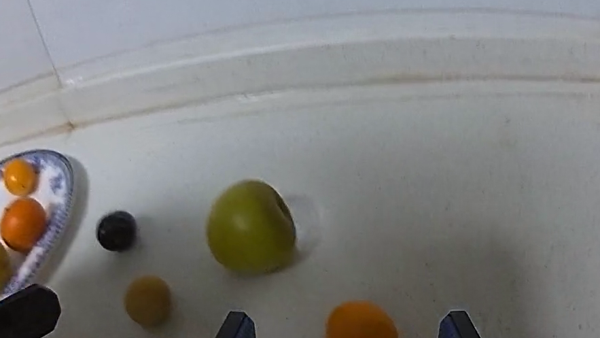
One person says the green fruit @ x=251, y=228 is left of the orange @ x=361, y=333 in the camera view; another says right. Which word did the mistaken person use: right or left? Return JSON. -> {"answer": "right"}
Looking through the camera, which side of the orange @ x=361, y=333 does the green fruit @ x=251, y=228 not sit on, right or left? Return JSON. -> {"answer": "right"}
